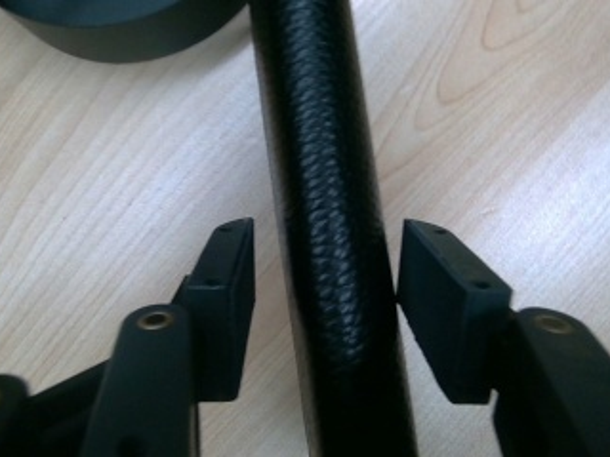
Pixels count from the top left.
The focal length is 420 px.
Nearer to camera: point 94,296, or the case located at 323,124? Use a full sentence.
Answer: From the camera's viewpoint, the closer of point 94,296 and the case located at 323,124 is the case located at 323,124.
